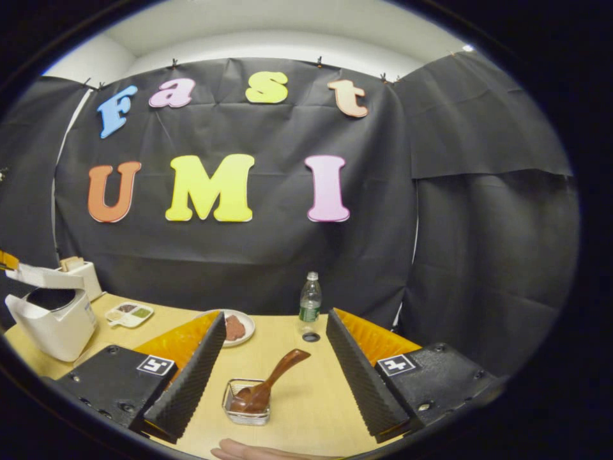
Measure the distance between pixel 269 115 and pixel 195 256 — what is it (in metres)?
0.717

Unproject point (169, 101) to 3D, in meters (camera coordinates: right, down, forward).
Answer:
(-0.571, -0.670, 0.579)

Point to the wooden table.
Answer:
(304,395)

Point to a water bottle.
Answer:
[308, 303]

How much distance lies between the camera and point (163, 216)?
2.127ft

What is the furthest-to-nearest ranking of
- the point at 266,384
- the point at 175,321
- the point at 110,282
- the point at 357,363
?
the point at 110,282
the point at 175,321
the point at 266,384
the point at 357,363

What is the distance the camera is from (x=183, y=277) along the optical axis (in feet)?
2.220

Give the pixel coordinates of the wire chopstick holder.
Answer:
[246,410]

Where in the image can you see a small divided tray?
(131, 313)

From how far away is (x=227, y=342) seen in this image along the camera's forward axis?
44.2 centimetres

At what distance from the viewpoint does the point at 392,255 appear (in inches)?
33.77

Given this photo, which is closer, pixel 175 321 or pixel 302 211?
pixel 175 321

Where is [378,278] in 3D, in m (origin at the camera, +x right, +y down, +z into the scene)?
(0.334, 0.241, 0.863)

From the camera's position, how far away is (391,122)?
81.4cm

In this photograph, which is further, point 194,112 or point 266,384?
point 194,112

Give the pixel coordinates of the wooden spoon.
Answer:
[294, 358]

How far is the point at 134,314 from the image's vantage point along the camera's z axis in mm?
451

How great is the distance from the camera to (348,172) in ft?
2.552

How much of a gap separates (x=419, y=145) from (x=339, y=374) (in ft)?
3.319

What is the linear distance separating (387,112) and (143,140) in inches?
44.86

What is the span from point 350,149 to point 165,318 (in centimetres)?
100.7

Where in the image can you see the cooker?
(54, 318)

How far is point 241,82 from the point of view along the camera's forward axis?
659mm
